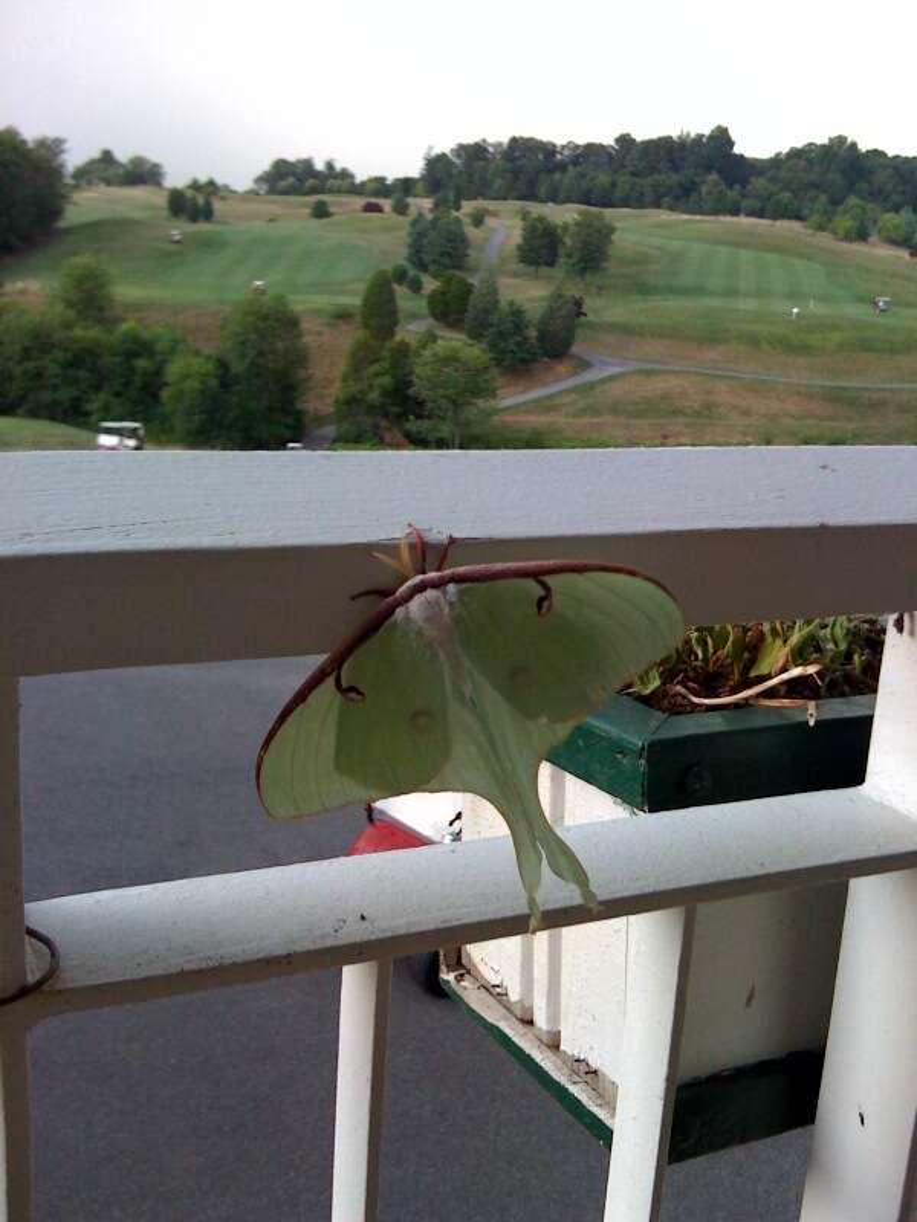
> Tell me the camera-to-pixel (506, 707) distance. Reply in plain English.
Depth: 72 cm.
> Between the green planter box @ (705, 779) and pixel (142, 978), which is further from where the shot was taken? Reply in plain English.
The green planter box @ (705, 779) lies farther out.
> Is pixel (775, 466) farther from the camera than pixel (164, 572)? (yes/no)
Yes
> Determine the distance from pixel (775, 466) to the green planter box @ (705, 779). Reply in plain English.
Looks like 35 cm.
